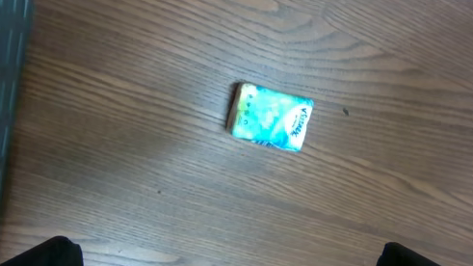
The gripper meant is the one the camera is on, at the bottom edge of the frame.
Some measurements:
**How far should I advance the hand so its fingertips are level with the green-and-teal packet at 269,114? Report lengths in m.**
0.210 m.

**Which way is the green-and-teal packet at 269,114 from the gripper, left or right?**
Right.

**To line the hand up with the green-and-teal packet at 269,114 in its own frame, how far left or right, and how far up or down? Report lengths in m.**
Right: 0.040 m, down: 0.032 m.

